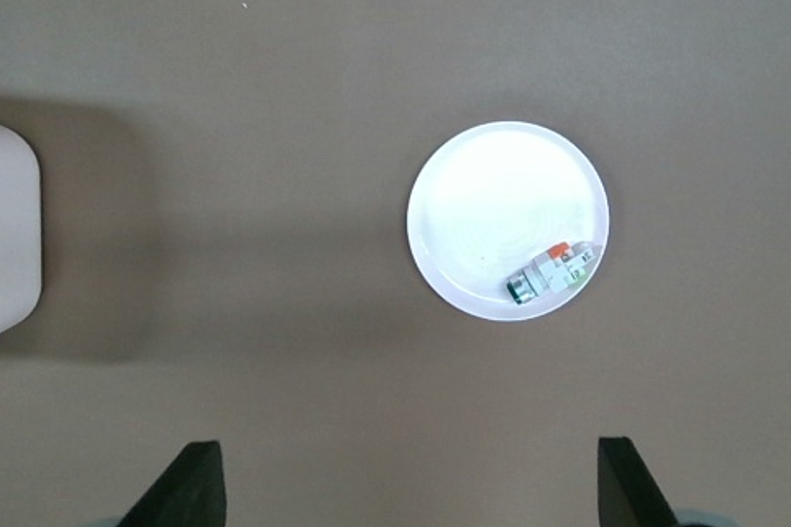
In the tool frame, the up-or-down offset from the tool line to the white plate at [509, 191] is thirty-six millimetres up.
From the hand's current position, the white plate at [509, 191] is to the right.
